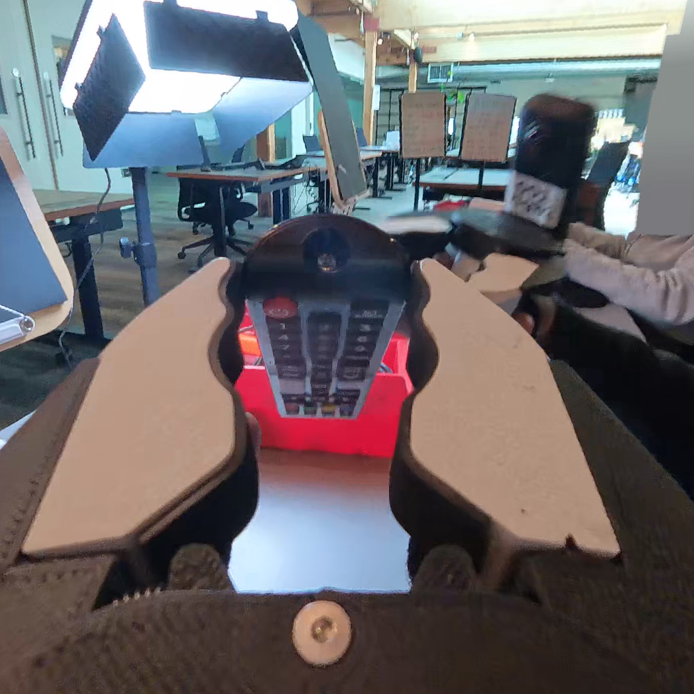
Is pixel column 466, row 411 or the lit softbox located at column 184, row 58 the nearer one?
It's pixel column 466, row 411.

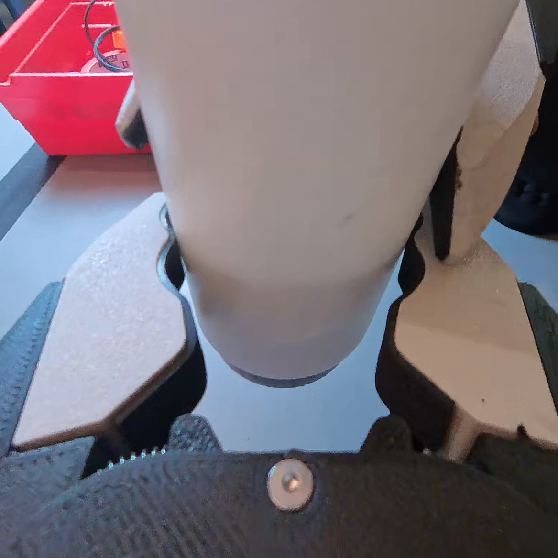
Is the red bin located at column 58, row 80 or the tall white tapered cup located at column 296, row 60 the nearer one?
It's the tall white tapered cup.

